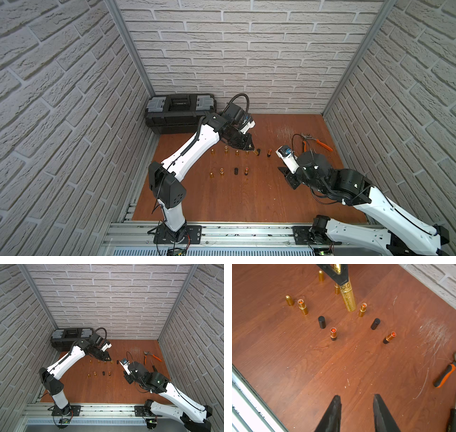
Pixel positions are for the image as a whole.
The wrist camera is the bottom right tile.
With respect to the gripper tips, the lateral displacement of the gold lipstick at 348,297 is 0.02 meters left.
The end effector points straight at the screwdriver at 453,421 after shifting 0.28 meters right and 0.28 meters down.
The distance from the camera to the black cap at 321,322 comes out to 0.36 meters.
